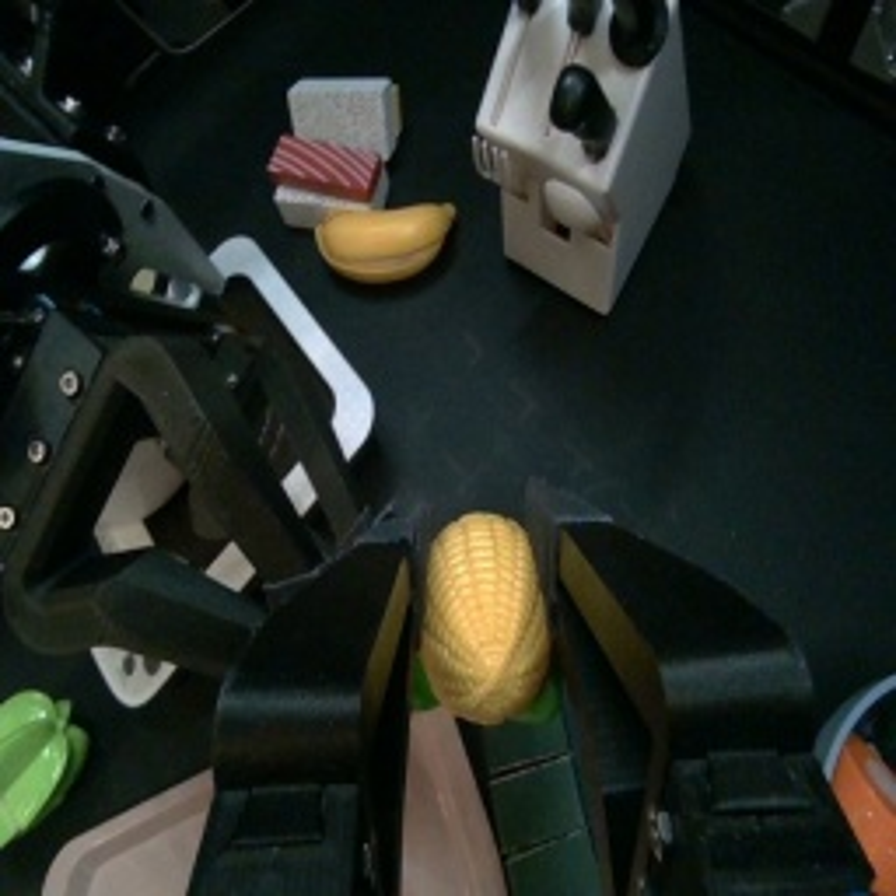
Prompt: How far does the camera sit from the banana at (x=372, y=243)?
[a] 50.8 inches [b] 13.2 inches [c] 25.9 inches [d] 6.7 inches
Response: b

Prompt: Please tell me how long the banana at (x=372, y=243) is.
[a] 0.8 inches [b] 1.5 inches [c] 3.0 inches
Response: c

